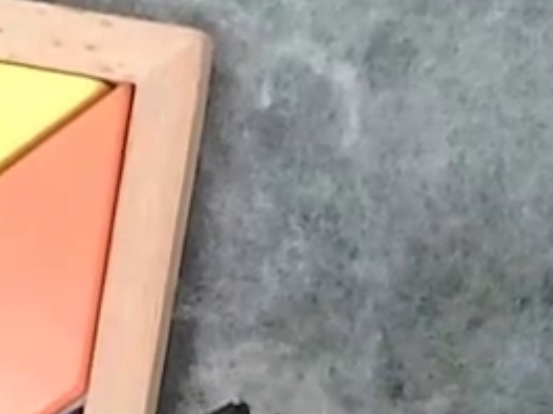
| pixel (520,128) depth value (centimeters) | 15.3 |
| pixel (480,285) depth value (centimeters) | 15.2 |
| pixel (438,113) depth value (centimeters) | 15.3 |
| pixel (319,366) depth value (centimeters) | 15.3 |
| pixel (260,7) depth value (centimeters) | 15.6 |
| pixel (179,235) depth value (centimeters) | 15.0 |
